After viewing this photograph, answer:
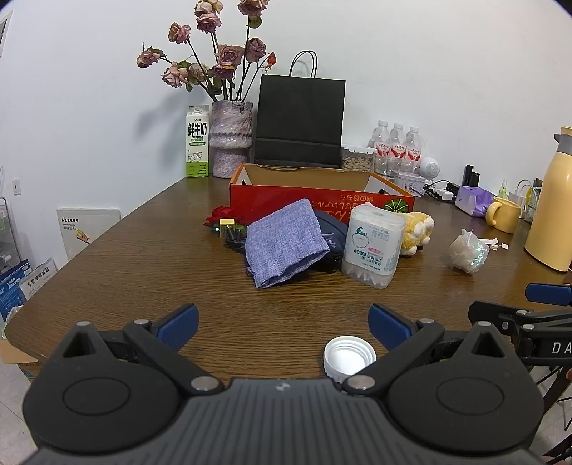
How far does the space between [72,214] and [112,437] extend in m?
1.335

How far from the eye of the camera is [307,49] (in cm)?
72.7

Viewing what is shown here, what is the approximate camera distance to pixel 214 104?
0.712m

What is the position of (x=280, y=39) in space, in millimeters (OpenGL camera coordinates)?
(-12, 668, -712)

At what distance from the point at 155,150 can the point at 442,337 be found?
1.020 m

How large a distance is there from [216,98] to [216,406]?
32.61 inches

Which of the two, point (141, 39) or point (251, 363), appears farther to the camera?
point (141, 39)

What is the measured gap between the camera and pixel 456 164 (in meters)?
0.869

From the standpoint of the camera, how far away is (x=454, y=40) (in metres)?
0.655

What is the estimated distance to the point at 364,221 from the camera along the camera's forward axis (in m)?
0.287

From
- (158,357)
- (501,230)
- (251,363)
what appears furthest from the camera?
(501,230)

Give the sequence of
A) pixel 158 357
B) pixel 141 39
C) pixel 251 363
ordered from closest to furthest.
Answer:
pixel 158 357, pixel 251 363, pixel 141 39

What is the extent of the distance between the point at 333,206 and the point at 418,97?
0.695 meters

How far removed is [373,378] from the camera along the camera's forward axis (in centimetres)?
6.1

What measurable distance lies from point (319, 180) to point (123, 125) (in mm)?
781

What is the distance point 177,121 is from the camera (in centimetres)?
83.0

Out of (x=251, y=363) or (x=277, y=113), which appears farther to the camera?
(x=277, y=113)

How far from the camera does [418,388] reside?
5.2cm

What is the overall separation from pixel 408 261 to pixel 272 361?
0.878 feet

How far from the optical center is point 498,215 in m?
0.551

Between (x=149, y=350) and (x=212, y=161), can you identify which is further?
(x=212, y=161)

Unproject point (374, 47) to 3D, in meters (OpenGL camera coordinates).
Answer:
(0.313, 0.666, -0.709)

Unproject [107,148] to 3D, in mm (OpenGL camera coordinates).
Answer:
(-709, 365, -856)
